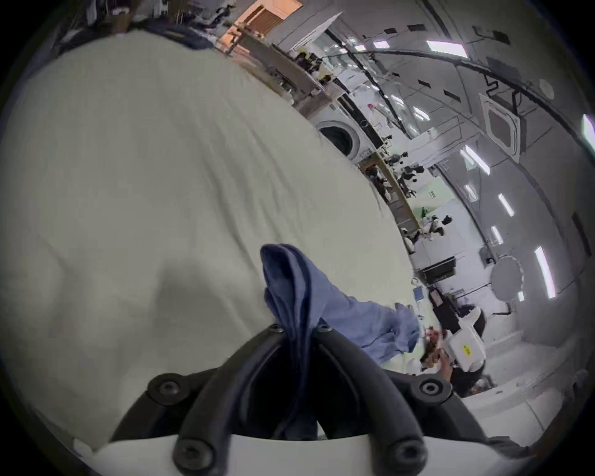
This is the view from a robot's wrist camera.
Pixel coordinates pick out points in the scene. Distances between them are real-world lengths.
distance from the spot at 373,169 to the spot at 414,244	256.1 centimeters
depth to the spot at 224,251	19.6 centimeters
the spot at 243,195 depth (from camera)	25.2 centimeters
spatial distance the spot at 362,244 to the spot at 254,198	38.0 centimeters
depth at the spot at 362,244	52.3 centimeters
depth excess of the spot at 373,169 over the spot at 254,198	462.7 centimeters
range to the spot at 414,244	431.8 centimeters
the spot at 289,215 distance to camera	31.4 centimeters
